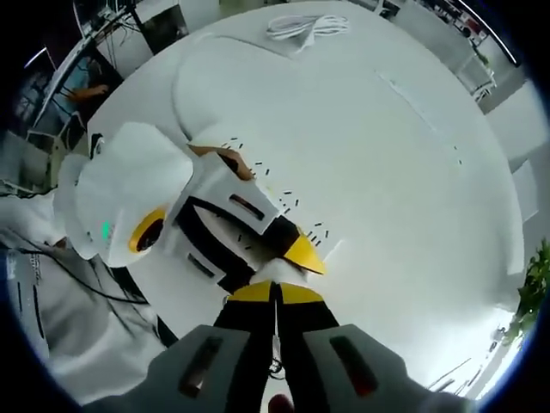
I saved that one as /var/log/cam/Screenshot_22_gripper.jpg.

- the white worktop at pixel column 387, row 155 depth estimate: 22.7 centimeters
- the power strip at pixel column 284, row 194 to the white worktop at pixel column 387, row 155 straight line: 17.2 centimeters
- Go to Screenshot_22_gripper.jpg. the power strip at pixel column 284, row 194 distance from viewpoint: 19.2 centimeters
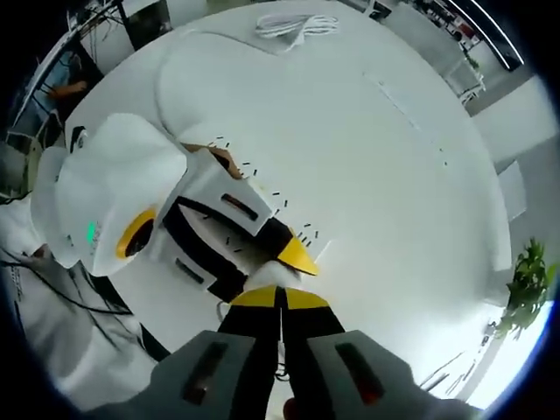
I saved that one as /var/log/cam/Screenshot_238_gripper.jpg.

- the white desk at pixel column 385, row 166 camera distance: 24.8 centimeters
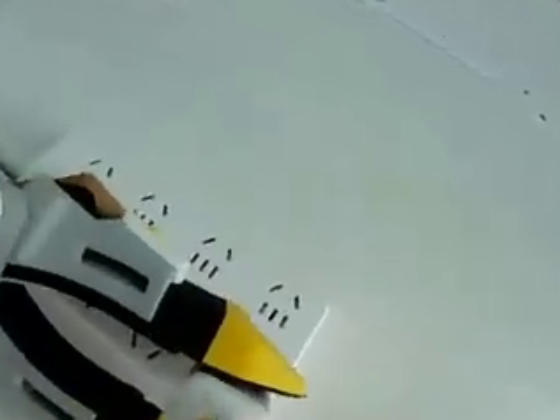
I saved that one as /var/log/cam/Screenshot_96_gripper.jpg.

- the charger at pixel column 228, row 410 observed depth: 11.6 centimeters
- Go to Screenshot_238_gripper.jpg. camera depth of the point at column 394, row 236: 23.2 centimeters
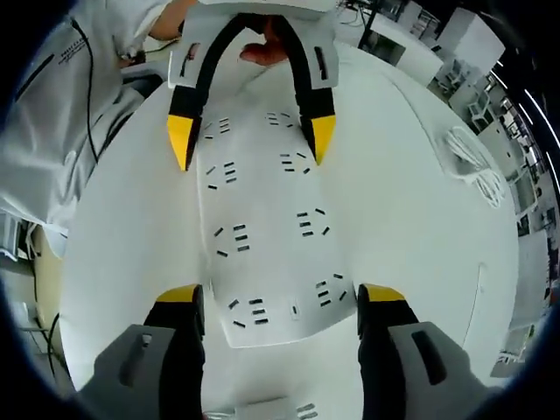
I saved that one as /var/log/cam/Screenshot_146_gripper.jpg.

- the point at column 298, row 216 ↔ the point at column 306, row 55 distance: 11.5 centimeters
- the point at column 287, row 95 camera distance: 19.4 centimeters
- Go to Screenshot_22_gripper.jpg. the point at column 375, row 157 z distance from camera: 22.6 centimeters
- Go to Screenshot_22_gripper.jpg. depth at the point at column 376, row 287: 19.5 centimeters
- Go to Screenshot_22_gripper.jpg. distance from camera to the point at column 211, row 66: 25.6 centimeters
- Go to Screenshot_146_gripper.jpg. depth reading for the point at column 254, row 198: 11.7 centimeters
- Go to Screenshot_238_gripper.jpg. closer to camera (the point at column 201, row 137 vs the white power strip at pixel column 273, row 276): The white power strip at pixel column 273, row 276
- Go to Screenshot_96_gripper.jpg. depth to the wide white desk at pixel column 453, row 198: 27.4 centimeters
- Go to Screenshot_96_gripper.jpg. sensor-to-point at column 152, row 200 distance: 20.6 centimeters
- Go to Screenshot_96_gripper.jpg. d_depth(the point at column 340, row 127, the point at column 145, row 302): 16.3 centimeters
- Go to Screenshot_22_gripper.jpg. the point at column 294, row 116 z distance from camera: 23.4 centimeters
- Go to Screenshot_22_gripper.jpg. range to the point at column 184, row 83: 24.8 centimeters
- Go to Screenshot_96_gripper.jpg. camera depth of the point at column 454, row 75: 33.9 centimeters
